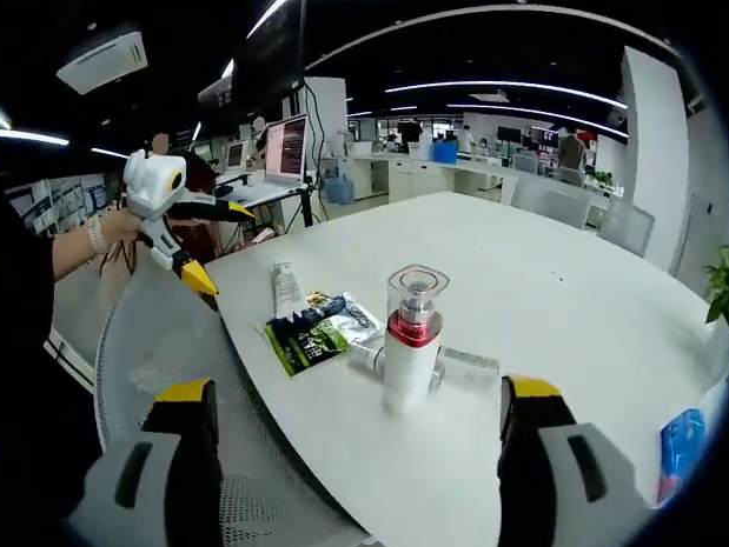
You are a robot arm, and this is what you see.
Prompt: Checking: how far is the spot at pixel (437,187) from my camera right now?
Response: 8.7 feet

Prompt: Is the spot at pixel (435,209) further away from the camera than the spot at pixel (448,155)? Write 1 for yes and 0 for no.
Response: 0

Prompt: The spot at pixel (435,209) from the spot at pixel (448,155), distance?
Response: 7.3 feet

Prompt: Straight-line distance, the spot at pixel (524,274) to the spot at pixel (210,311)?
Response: 2.1 feet

